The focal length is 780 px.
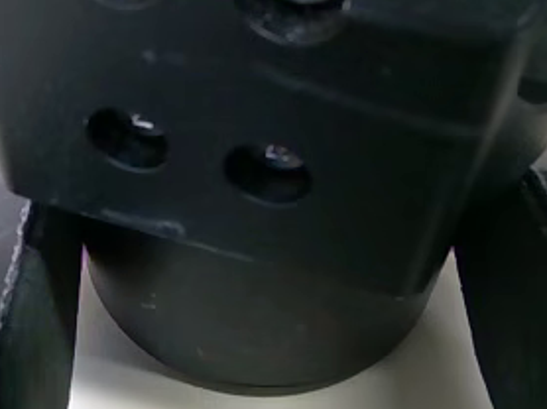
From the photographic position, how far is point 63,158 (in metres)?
0.055

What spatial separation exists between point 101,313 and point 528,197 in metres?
0.053

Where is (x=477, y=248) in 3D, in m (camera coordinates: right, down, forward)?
(0.020, 0.004, 0.082)

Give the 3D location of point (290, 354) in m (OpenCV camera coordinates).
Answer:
(0.001, 0.015, 0.082)

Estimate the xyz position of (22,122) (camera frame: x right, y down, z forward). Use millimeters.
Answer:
(-18, -6, 53)

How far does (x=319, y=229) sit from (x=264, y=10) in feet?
0.054

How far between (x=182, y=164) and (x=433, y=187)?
0.055ft

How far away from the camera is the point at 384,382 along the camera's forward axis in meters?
0.097

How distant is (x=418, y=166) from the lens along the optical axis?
0.050 metres

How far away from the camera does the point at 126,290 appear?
8.0 cm

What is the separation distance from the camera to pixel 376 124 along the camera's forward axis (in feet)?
0.160

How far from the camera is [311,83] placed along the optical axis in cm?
4.8

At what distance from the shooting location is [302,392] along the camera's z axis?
94 millimetres

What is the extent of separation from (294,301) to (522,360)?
2.1 centimetres

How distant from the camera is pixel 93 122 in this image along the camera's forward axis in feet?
0.173

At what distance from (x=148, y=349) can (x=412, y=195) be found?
50 mm

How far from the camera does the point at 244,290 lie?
0.073 meters

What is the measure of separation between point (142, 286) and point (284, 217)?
27 millimetres
